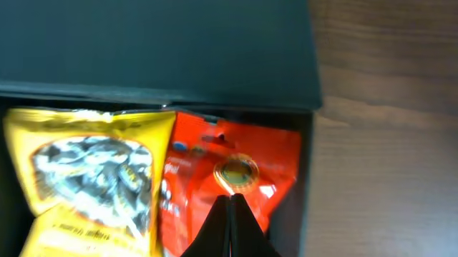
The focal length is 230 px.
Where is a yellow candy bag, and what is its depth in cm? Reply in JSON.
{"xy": [88, 153], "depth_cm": 16.1}
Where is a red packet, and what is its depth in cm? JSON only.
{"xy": [231, 158], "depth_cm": 15.5}
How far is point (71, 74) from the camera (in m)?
0.114
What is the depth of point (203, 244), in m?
0.061
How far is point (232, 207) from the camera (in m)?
0.081
